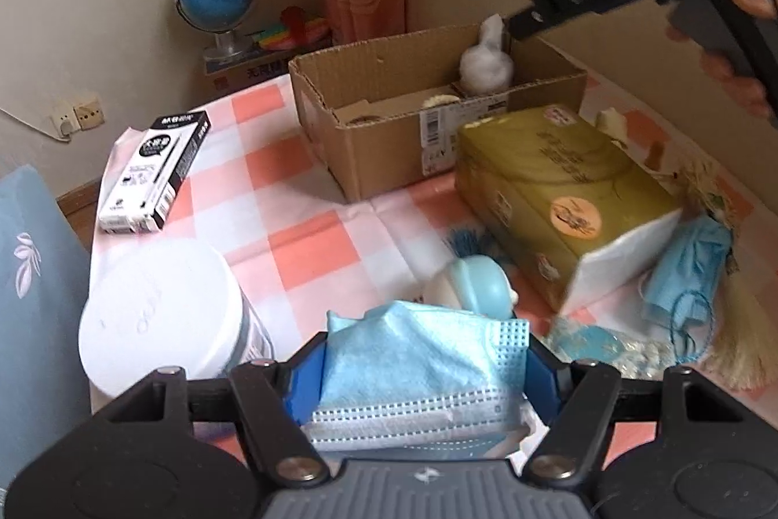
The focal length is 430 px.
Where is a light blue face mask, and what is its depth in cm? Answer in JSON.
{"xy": [423, 381], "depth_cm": 12.3}
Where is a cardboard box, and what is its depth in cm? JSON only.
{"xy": [577, 214], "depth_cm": 23.1}
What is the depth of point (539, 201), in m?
0.239
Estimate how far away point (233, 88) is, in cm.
95.1
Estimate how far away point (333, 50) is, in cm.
35.7
